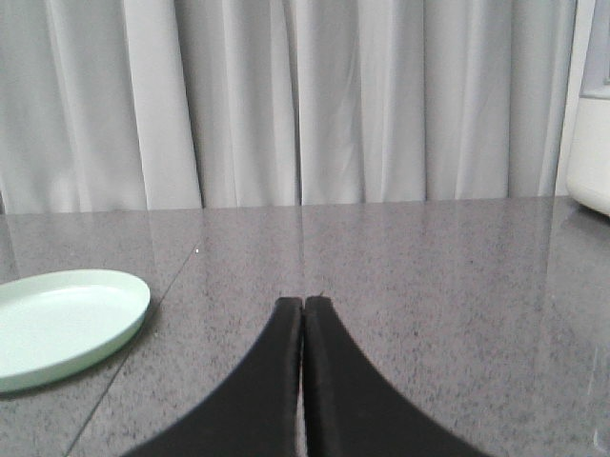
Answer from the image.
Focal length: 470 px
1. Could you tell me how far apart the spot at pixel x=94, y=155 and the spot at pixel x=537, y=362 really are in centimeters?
approximately 69.5 centimeters
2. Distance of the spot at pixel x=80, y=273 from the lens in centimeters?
approximately 49.5 centimeters
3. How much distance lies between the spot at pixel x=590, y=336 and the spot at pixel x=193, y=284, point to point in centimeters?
approximately 37.1 centimeters
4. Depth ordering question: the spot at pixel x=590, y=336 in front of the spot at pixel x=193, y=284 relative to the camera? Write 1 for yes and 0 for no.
1
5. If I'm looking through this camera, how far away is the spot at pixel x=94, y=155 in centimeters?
approximately 77.0 centimeters
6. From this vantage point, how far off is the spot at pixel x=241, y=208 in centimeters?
approximately 79.0 centimeters
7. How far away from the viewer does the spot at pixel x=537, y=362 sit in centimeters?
approximately 35.0 centimeters
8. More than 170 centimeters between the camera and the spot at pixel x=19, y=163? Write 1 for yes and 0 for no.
0
